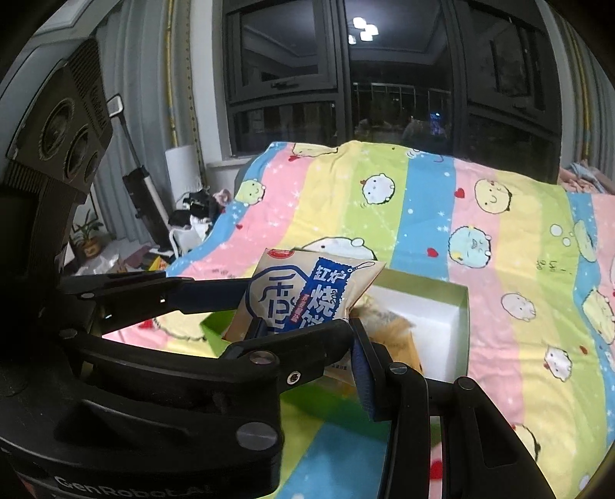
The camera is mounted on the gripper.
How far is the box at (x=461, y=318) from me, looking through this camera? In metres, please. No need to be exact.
0.24 metres
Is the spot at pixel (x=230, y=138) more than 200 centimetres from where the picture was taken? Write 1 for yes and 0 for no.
0
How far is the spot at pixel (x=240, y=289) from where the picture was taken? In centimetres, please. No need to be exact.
13 centimetres
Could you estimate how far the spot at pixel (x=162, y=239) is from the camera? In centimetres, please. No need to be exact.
122 centimetres
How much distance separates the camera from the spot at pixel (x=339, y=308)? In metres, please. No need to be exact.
0.11 metres
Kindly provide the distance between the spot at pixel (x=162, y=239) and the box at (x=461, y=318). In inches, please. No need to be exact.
57 inches
